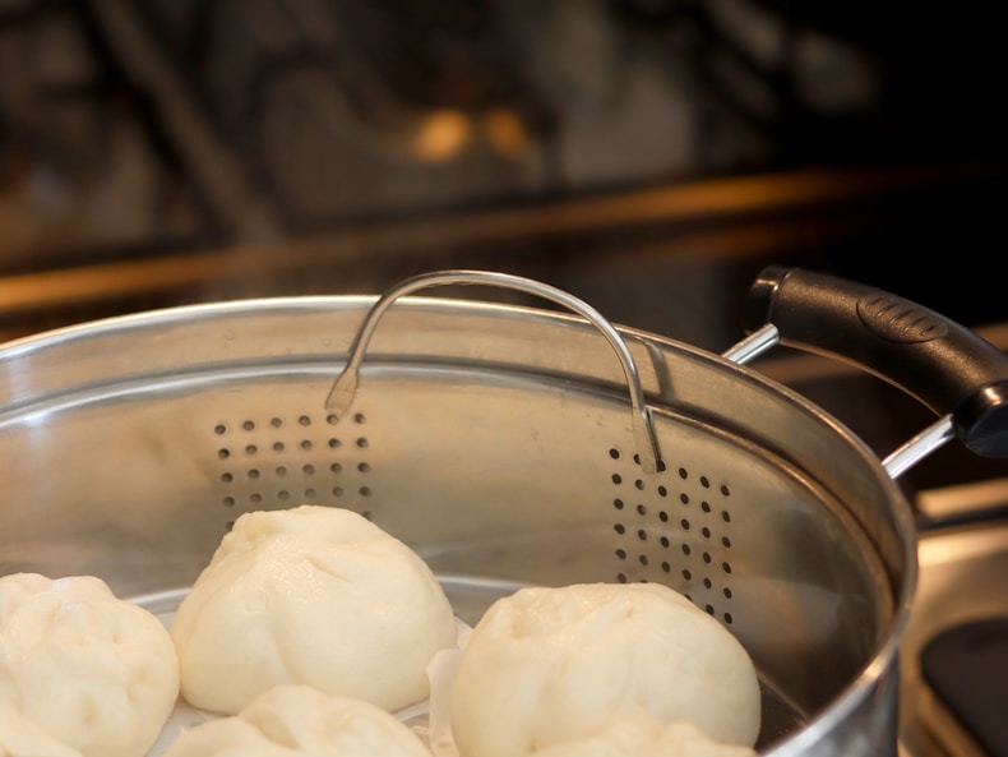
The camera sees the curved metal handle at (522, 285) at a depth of 55.9cm.
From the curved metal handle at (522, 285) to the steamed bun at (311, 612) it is 11.8cm.
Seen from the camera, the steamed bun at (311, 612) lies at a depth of 57.1cm.
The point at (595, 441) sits 61.0cm from the camera.
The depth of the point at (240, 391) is 62.8cm.
